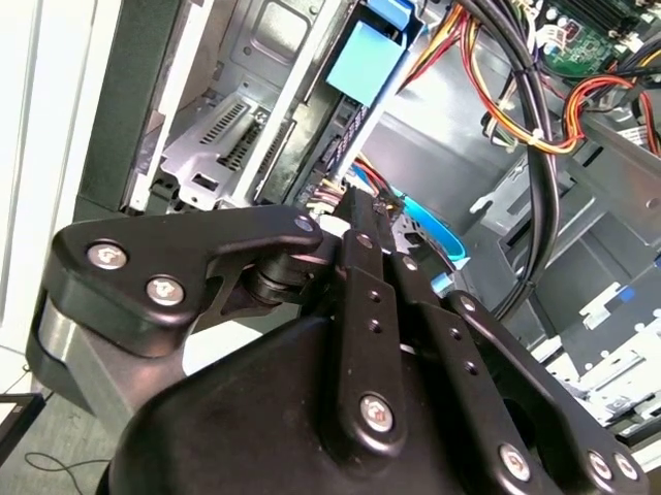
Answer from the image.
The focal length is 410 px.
Input: Let me know the depth of the spot at (x=621, y=400). Use centimetres.
Output: 25.3
Input: What's the difference between how far the spot at (x=353, y=26) is and how far the spot at (x=396, y=325) is from the camera in centimetres?
Output: 7.1
Input: What's the front-to-back distance from the spot at (x=390, y=209) to the spot at (x=93, y=24), relative to the camera in centimetres?
Output: 10.0
Input: What's the camera's distance to the spot at (x=416, y=157) in centimetres?
Output: 34.2
